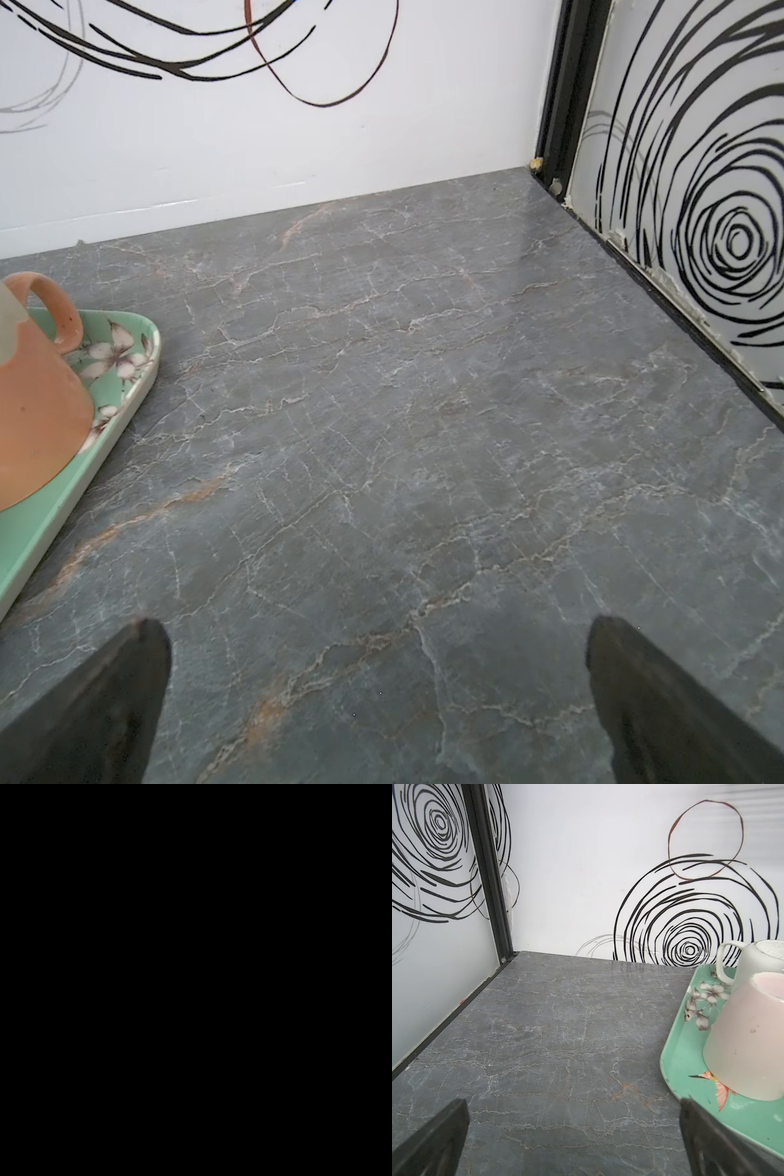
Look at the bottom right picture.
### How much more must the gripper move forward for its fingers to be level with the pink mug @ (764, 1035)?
9.1 cm

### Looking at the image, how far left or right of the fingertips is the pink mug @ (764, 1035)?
16.9 cm to the right

